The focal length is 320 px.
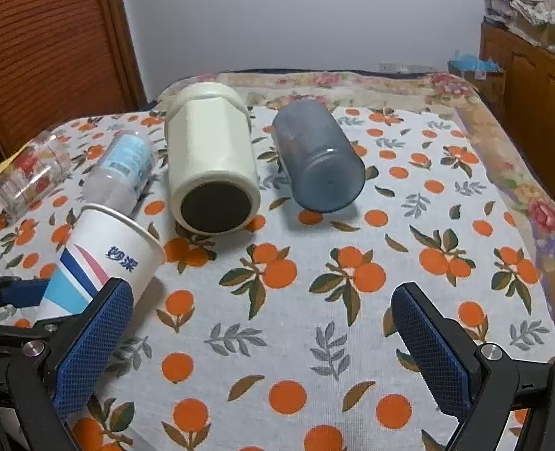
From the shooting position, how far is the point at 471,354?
2.78 inches

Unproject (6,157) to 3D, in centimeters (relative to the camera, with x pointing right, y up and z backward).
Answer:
(-78.2, 17.3, -66.5)

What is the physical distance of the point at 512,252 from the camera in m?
0.216

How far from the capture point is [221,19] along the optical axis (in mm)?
1799

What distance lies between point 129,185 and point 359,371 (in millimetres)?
235

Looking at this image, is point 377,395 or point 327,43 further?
point 327,43

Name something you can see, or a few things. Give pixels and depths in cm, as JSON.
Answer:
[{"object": "cup", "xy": [105, 262], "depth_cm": 16.6}]

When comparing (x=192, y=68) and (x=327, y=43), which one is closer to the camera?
(x=327, y=43)

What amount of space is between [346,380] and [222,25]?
2225mm

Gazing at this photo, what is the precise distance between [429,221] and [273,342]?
16.3cm

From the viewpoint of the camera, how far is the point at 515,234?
22.9cm

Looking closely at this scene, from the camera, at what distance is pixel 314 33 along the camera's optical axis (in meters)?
1.811

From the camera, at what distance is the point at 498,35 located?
4.438 feet

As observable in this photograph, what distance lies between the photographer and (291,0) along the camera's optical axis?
166.6cm

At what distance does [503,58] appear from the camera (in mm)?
1361

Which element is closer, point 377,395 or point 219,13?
point 377,395

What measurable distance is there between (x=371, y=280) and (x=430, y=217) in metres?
0.089

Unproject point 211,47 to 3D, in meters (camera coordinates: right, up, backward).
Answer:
(-0.456, 1.233, -1.954)
